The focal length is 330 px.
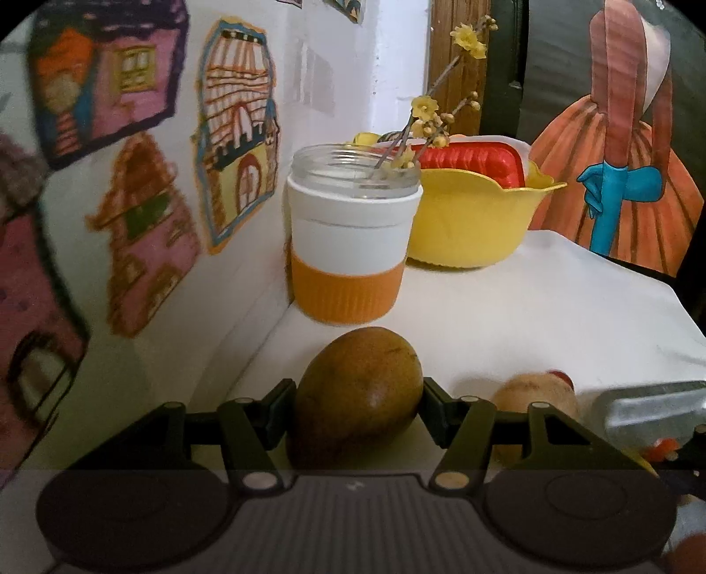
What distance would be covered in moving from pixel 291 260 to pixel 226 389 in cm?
10.3

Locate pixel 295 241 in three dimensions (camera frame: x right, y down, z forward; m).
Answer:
(-0.037, -0.040, 0.195)

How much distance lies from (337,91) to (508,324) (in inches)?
9.76

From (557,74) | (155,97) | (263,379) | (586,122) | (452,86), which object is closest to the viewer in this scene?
(155,97)

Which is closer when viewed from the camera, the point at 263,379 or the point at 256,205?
the point at 256,205

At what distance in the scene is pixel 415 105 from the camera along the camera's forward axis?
183 millimetres

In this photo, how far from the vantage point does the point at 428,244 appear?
262 mm

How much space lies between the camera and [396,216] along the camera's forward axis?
0.584 feet

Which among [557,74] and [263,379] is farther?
[557,74]

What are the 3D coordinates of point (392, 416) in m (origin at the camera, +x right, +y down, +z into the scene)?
(0.014, 0.041, 0.119)

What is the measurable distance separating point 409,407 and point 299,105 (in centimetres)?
19.1

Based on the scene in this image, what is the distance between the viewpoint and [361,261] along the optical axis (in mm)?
189

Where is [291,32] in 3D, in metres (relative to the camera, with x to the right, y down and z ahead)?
(-0.039, -0.164, 0.140)

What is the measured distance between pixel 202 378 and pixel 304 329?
3.62 inches

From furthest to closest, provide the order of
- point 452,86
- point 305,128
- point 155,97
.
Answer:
point 452,86 → point 305,128 → point 155,97

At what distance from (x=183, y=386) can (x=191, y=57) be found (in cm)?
12.3

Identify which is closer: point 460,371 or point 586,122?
point 460,371

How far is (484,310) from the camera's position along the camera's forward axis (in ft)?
0.824

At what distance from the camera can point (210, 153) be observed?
10.7cm

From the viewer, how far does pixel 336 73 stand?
23.1 centimetres

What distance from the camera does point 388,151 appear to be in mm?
197

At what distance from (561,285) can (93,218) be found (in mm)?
365

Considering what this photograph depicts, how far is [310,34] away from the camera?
16.4 cm
